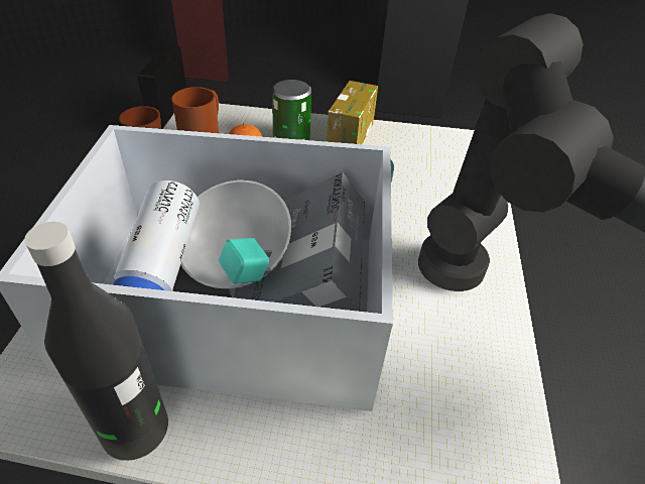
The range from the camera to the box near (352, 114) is 91.6cm.
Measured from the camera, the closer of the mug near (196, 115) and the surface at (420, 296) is the surface at (420, 296).
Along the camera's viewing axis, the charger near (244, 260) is 55.4cm out.
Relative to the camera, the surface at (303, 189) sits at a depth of 74.3cm.
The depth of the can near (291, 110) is 92.2cm.
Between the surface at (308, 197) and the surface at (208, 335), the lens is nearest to the surface at (208, 335).
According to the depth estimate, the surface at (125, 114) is 86.8cm from the camera.
